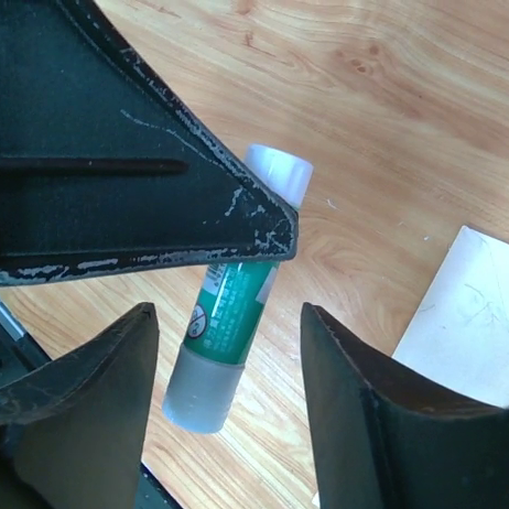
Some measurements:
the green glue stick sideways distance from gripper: right 0.9 centimeters
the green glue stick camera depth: 12.6 centimeters
